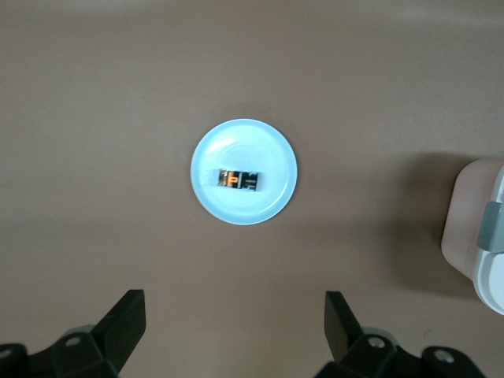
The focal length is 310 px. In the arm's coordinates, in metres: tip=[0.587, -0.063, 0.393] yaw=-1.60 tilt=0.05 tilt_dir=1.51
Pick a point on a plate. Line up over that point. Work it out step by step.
Plate: pixel (247, 146)
Spot straight below the gripper: (259, 208)
Error right in the picture: about -0.018 m
Error up in the picture: about 0.112 m
Picture right, in the arm's axes = (cos(yaw), sin(yaw)) = (cos(-1.60), sin(-1.60)) = (-0.029, -1.000)
Picture up, in the arm's axes = (-sin(yaw), cos(yaw)) = (1.000, -0.029)
Move = error right * picture right + error up * picture up = -0.018 * (-0.029, -1.000) + 0.112 * (1.000, -0.029) = (0.113, 0.015) m
Goal = tip + move = (0.587, -0.063) + (0.113, 0.015) = (0.700, -0.048) m
Length of the move = sqrt(0.113^2 + 0.015^2) = 0.114 m
Already lined up (within 0.02 m)? 0.114 >= 0.02, so no
